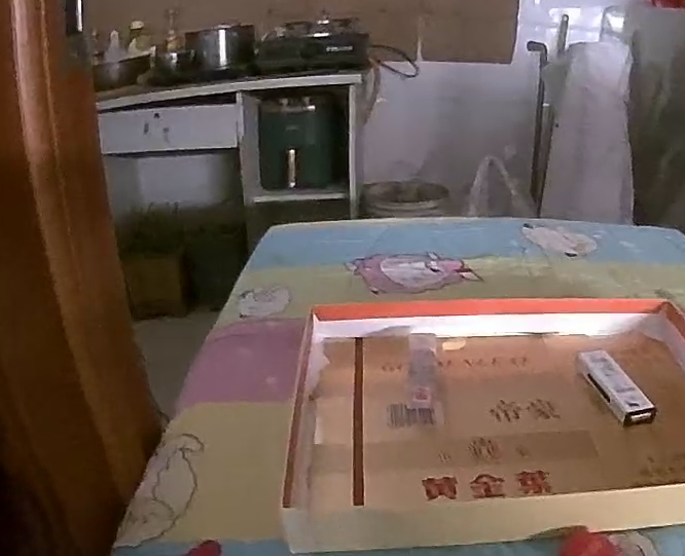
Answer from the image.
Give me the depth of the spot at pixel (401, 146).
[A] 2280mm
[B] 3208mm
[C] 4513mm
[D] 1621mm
[A]
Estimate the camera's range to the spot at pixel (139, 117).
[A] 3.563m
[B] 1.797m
[B]
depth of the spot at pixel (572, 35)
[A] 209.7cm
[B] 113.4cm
[A]
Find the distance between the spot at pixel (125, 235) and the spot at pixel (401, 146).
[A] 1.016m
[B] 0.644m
[A]
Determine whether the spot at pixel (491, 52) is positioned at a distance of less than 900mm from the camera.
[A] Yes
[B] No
[B]
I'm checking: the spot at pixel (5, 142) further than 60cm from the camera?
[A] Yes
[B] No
[B]
